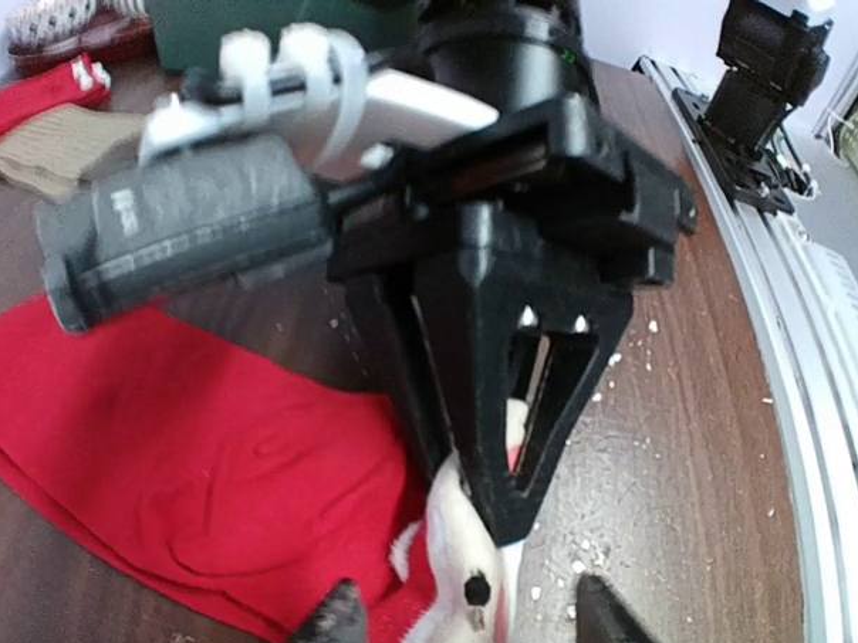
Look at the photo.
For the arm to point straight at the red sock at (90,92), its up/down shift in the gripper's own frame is 6.4 inches up.
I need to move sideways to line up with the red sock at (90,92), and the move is 11.2 inches to the left.
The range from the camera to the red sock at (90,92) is 9.6 inches.
